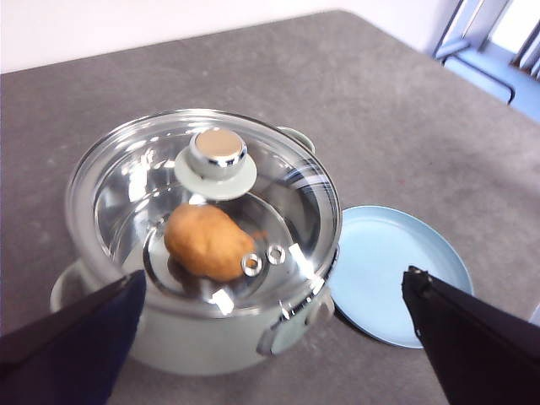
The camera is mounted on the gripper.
### Which of the two, point 290,129 or point 519,348, is further from the camera?
Point 290,129.

### Find the distance between point 461,94 and the camera.
Approx. 34.3 inches.

### What distance is there between point 523,215 and point 402,168?
Approx. 8.2 inches.

### Point 202,384 — depth?
Approx. 14.9 inches.

### From where this photo was taken, how far away is point 402,168?
Approx. 25.7 inches.

### I'm trying to figure out if point 169,47 or point 523,215 is closer to the camera. Which?
Point 523,215.

